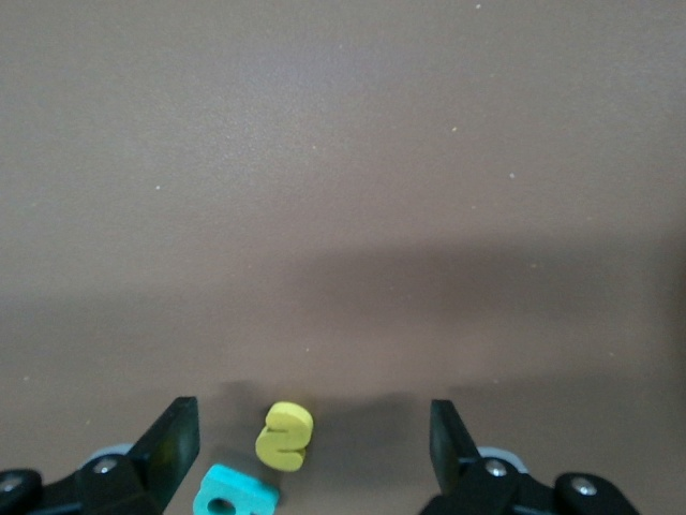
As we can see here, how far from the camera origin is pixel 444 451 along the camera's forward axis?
12.8 centimetres

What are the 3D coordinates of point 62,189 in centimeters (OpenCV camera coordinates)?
(-11.3, -2.8, 16.4)

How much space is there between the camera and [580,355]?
156 mm

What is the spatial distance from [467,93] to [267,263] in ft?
0.316

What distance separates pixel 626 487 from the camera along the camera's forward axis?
0.162 m

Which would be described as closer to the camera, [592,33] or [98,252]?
[592,33]

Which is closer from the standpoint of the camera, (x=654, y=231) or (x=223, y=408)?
(x=654, y=231)

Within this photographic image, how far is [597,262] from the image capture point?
0.495 ft

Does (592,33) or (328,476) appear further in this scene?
(328,476)

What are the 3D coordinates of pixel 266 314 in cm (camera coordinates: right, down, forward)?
(-3.1, 2.2, 16.4)

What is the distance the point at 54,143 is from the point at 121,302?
6.8 centimetres

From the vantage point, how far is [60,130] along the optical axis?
6.32 inches

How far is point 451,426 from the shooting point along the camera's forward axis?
0.127 meters

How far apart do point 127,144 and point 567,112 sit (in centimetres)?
16.3

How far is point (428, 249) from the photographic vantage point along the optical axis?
15.5cm

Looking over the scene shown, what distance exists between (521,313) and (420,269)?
1.63 inches

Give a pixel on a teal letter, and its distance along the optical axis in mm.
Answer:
[235, 494], 167 mm

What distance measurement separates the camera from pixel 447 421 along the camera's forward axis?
13.0 centimetres
